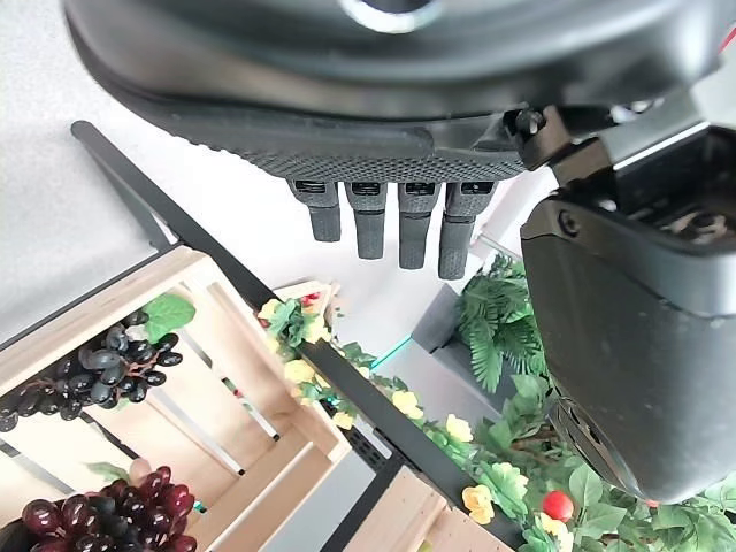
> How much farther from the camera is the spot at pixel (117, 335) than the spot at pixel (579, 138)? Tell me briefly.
320 millimeters behind.
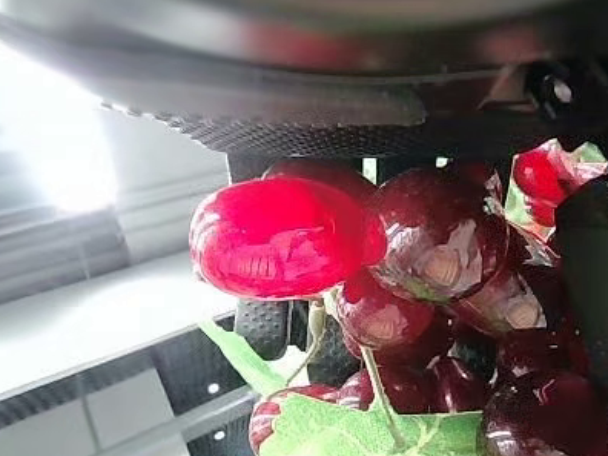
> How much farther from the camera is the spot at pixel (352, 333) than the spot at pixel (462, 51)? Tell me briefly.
51 millimeters behind.
